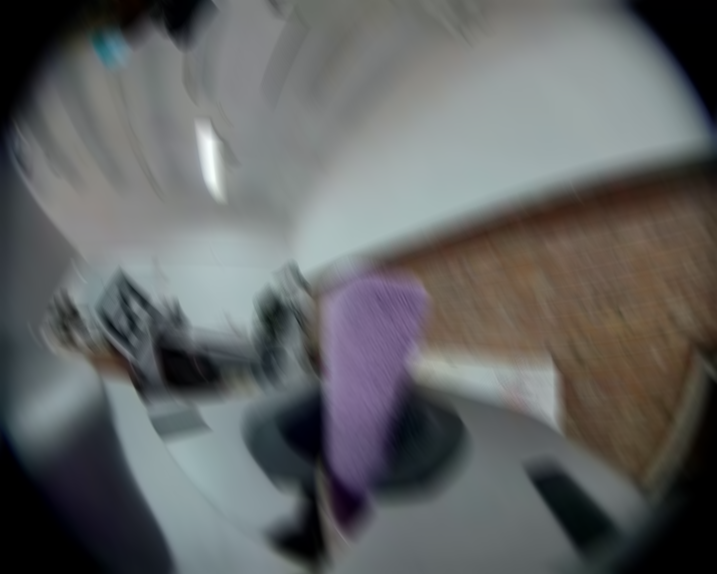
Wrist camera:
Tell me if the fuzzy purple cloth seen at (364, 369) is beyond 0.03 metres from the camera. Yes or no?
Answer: yes
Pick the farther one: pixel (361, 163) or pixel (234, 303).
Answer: Pixel (234, 303), it's more distant.
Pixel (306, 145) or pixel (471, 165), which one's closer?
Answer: Pixel (471, 165) is closest.
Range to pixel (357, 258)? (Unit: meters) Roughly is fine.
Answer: That's 1.4 metres.
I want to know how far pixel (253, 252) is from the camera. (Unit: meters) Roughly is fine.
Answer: About 3.0 metres from the camera.
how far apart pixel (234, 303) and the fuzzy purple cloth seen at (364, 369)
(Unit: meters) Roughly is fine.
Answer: Close to 3.5 metres.
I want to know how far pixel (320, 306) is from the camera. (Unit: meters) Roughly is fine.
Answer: Close to 2.4 metres.
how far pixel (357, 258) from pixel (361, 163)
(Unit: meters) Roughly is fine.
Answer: About 0.9 metres, straight-line.
